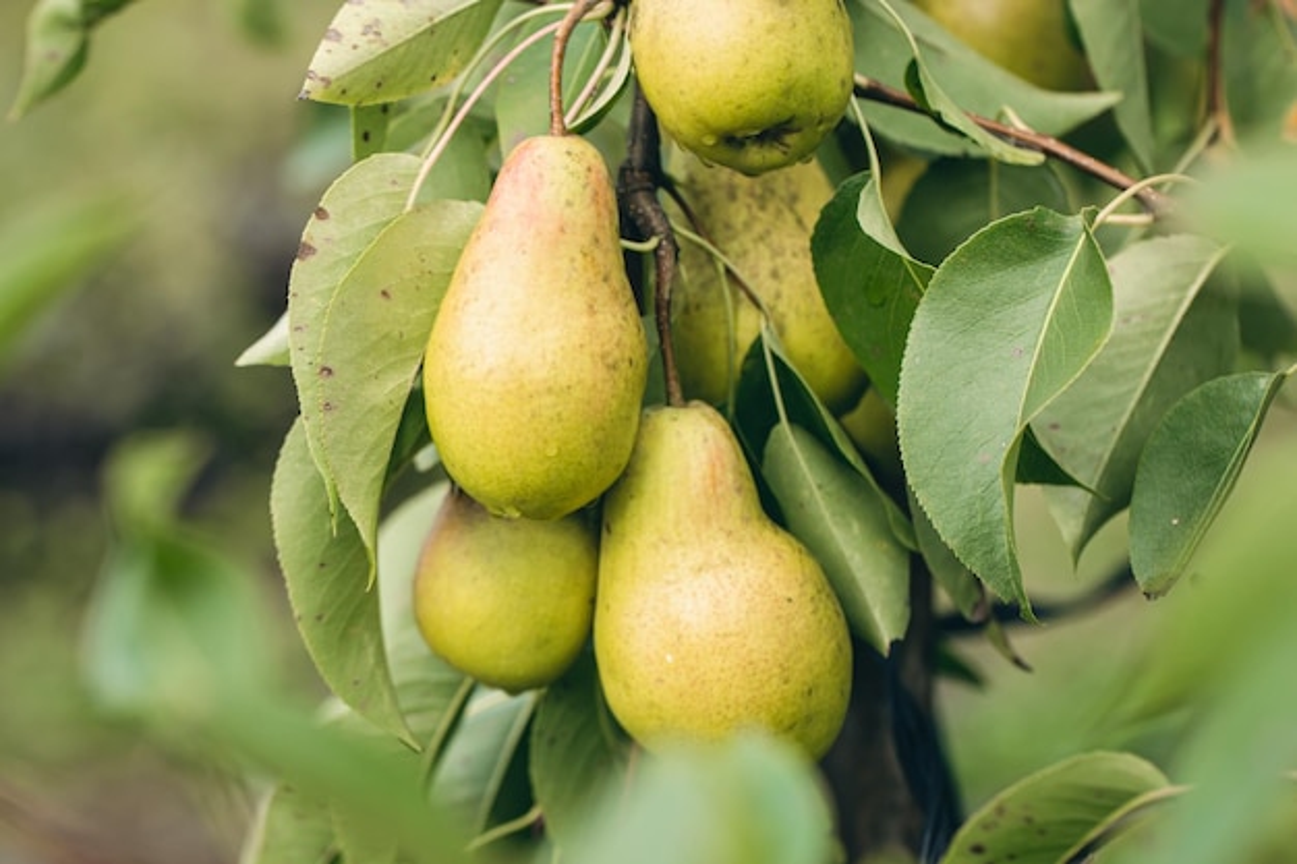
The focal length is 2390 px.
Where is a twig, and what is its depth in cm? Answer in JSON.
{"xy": [651, 220], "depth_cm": 69.0}
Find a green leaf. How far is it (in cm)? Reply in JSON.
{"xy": [993, 376], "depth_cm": 61.1}
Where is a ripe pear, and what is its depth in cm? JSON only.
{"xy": [539, 338], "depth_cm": 63.3}
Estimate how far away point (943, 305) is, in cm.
61.7
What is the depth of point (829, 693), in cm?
65.6
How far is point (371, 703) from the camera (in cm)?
69.2
